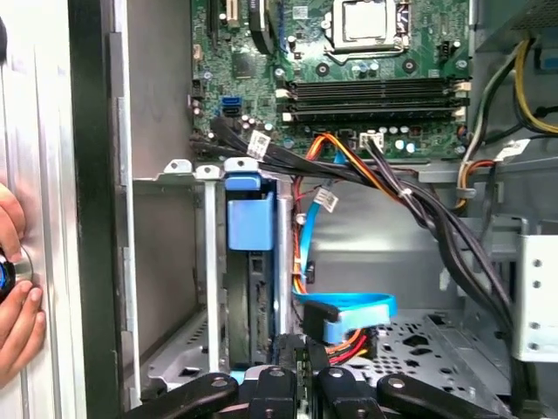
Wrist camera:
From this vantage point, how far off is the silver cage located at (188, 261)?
31.9 centimeters.
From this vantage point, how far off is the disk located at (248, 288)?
18.7 centimeters.
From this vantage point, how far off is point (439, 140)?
30.0 centimeters.
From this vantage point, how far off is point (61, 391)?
37.7 centimeters.
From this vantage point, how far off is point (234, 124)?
29.8 centimeters.
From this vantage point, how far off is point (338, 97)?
29.8 centimeters.
